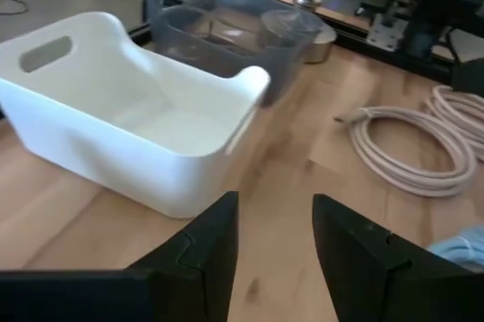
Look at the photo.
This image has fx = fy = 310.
Query: Which direction, right or left, would you tug the white bin @ (130, 120) to get it nearer the middle of the image?
Result: right
Query: If the robot grabbed at the view's centre and missed the beige coil @ (419, 144), which way should the next attempt move, right or left?
Result: right
